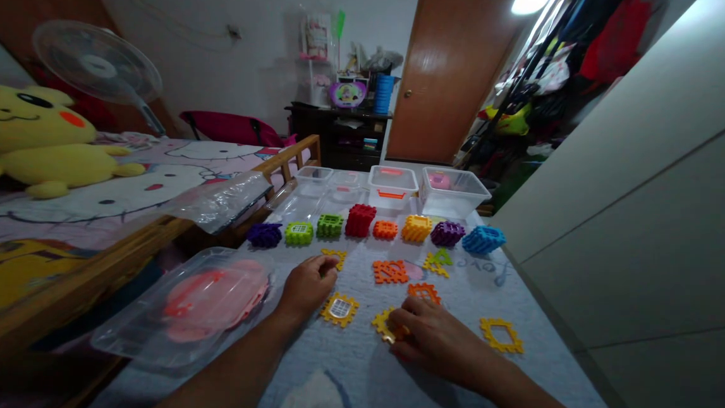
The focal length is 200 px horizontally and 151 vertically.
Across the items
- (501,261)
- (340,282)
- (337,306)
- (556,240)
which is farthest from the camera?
(556,240)

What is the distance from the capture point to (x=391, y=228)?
1.534ft

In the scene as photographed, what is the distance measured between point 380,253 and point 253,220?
1.461ft

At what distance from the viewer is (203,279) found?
327 mm

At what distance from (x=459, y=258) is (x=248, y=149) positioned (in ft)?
4.167

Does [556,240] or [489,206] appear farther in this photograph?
[489,206]

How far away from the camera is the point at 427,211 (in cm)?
61.8

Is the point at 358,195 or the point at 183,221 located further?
the point at 358,195

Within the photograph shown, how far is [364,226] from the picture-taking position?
44.4 centimetres

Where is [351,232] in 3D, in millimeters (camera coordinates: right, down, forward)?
(-25, 89, 464)

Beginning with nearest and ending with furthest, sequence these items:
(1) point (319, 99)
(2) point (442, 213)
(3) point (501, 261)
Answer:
(3) point (501, 261) → (2) point (442, 213) → (1) point (319, 99)

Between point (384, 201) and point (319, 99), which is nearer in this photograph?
point (384, 201)

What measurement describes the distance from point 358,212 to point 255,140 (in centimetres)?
112.8

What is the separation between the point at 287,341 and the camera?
0.848 feet

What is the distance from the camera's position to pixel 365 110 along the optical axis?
1.966 m

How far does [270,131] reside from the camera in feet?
4.027

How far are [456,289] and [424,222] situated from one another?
0.603 feet

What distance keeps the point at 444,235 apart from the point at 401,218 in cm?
14.4

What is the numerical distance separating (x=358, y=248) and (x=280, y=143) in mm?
1218

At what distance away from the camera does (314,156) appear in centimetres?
116.0

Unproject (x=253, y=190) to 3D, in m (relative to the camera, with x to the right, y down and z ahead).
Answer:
(-0.304, -0.049, 0.548)

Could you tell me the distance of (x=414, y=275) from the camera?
1.281ft

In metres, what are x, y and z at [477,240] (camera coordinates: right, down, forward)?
(0.257, 0.108, 0.437)
